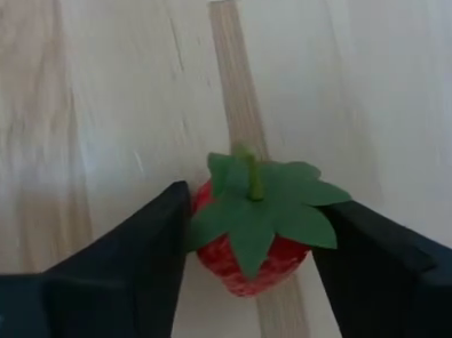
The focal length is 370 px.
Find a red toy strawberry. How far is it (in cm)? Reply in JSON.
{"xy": [258, 227], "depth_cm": 8.3}
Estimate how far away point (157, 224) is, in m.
0.079
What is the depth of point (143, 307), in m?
0.065
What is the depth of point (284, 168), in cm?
9.2
